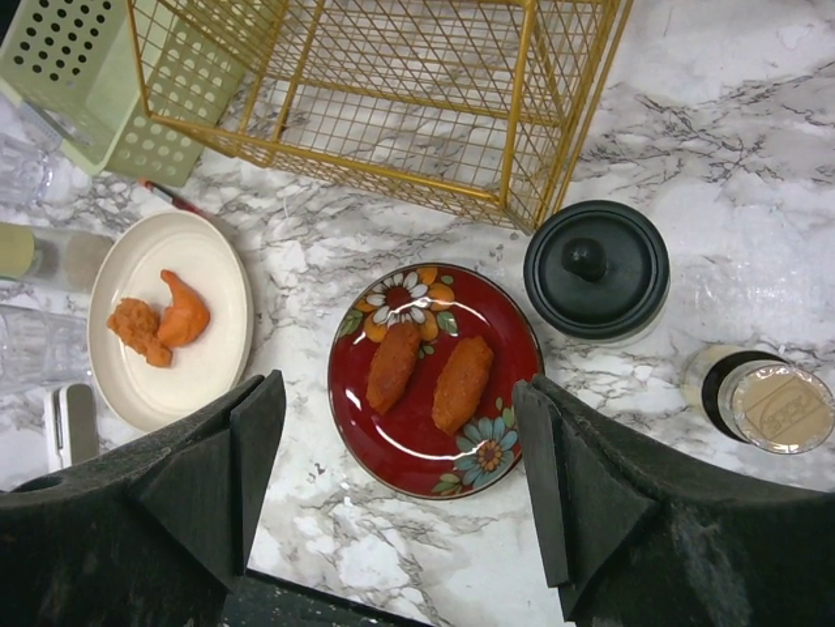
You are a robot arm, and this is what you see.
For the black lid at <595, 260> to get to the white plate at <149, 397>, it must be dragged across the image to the left.
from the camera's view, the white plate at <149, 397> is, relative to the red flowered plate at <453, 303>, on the left.
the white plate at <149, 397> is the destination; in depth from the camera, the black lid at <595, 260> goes farther
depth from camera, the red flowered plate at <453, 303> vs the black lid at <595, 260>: farther
